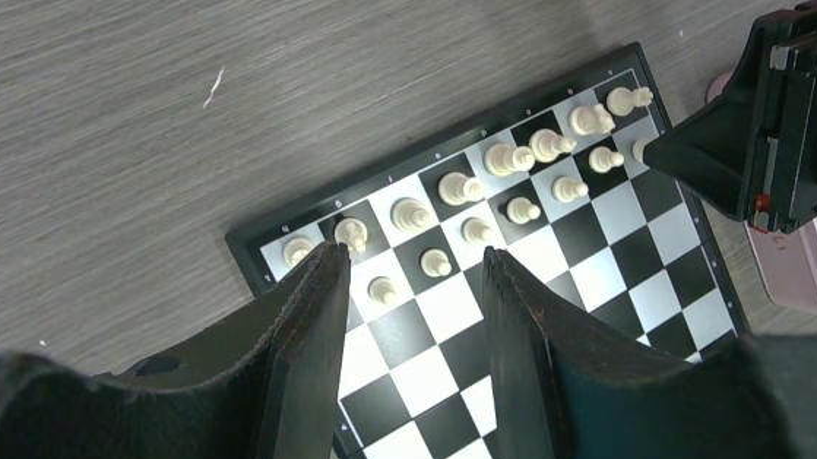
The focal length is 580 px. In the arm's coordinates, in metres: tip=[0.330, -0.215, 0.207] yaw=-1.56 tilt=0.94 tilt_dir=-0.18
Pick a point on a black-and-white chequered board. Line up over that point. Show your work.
Black-and-white chequered board: at (627, 252)
Spot straight below the gripper: (336, 235)
Gap right in the picture: about 0.186 m
Gap up in the picture: about -0.013 m
Picture right, in the arm's axes = (cos(yaw), sin(yaw)) = (cos(-1.56), sin(-1.56)) = (0.011, -1.000)
Picture up, in the arm's axes = (-sin(yaw), cos(yaw)) = (1.000, 0.011)
Move = gap right * picture right + gap up * picture up = 0.186 * (0.011, -1.000) + (-0.013) * (1.000, 0.011) = (-0.011, -0.186) m
Goal = tip + move = (0.330, -0.215) + (-0.011, -0.186) = (0.319, -0.401) m
Distance to move = sqrt((-0.011)^2 + (-0.186)^2) = 0.186 m
Lined up before the move (within 0.02 m)? 0.186 >= 0.02, so no
